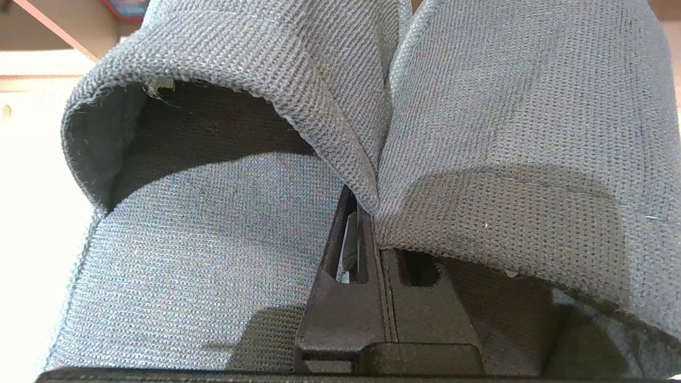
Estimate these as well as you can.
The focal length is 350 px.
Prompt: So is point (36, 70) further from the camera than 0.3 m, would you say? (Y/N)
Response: Y.

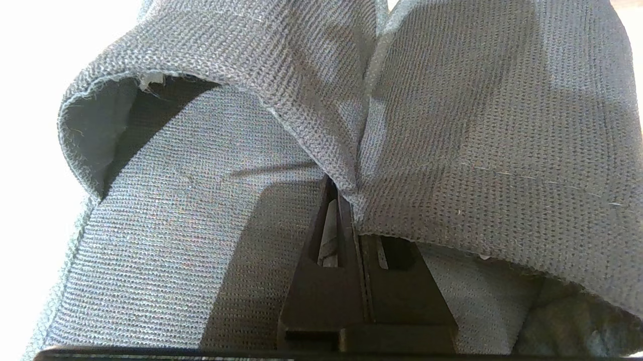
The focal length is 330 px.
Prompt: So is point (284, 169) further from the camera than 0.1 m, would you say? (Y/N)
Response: Y.

